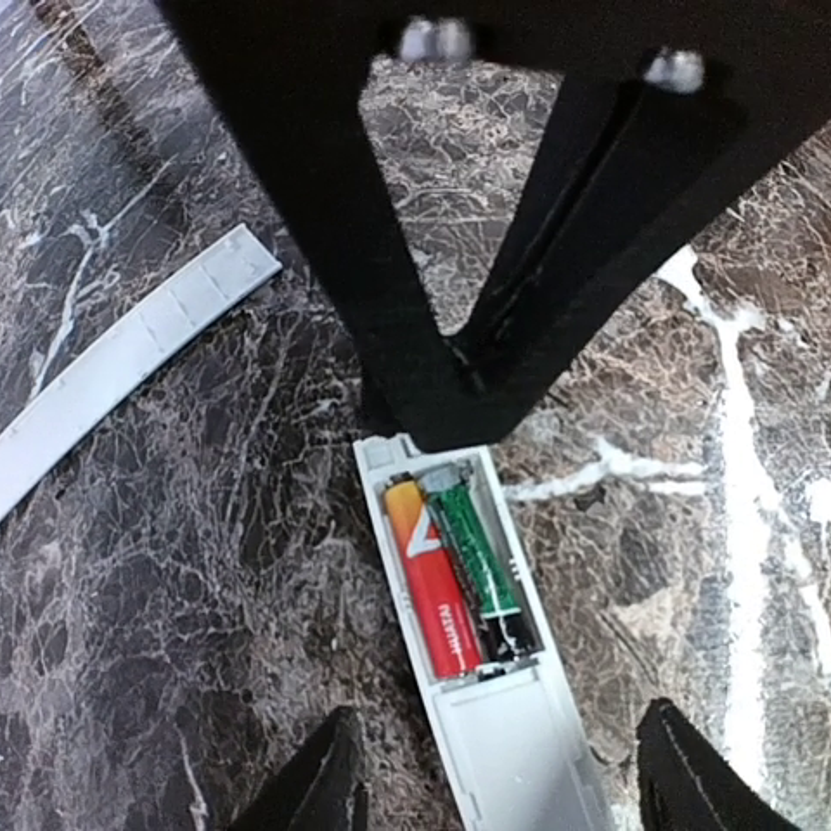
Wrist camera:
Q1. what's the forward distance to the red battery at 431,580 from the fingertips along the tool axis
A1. 32 millimetres.

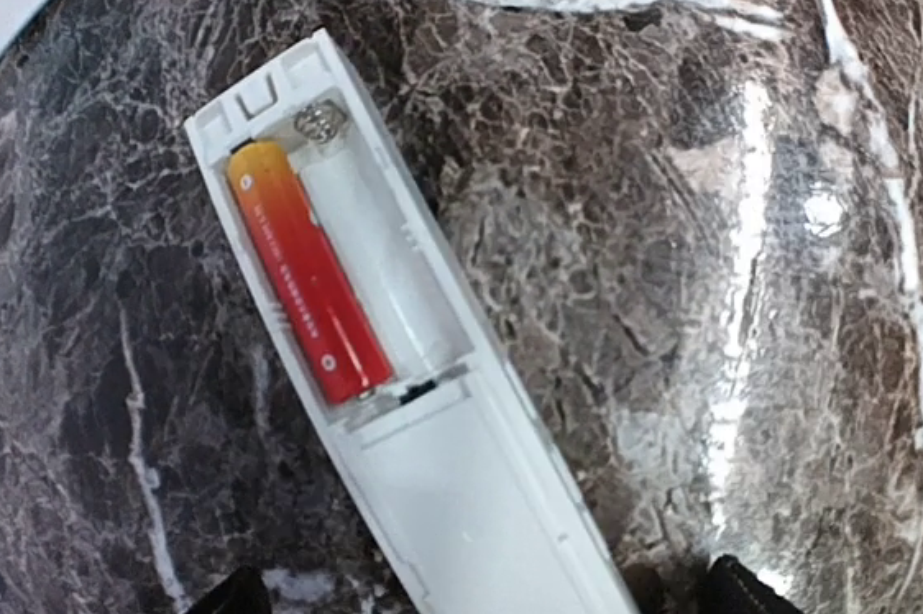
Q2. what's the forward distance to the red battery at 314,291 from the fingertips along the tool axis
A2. 12 millimetres.

